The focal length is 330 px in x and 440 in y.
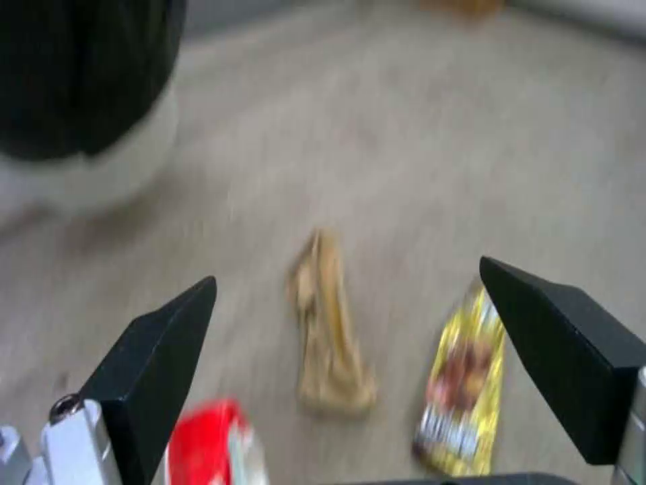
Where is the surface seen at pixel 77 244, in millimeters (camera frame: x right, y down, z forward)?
(-344, 6, 461)

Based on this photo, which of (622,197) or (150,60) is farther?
(622,197)

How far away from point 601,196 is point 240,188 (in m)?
0.717

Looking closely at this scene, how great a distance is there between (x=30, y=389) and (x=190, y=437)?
19.3 centimetres

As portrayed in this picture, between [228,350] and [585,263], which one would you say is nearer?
[228,350]

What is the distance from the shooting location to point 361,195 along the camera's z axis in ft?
1.955

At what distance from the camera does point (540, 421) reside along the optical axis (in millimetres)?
367

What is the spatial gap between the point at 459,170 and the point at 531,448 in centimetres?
43.3

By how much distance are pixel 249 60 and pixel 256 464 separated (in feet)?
2.811

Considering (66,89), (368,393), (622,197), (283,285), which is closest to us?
(66,89)

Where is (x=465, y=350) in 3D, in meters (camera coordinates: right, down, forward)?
(0.172, 0.101, 0.397)

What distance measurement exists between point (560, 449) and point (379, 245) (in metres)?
0.285

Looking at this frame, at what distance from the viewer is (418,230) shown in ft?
1.808

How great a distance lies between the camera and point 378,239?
527mm

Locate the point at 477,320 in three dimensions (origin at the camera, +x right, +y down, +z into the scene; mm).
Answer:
(199, 79, 424)

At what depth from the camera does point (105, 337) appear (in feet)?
1.241

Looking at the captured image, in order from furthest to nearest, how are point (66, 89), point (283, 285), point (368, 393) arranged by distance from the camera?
1. point (283, 285)
2. point (368, 393)
3. point (66, 89)

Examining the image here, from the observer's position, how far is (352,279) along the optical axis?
0.470m

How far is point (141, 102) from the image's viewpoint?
0.306 metres

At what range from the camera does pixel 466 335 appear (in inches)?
16.23

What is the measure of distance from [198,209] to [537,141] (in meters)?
0.778

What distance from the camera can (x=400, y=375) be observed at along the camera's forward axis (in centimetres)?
38.7
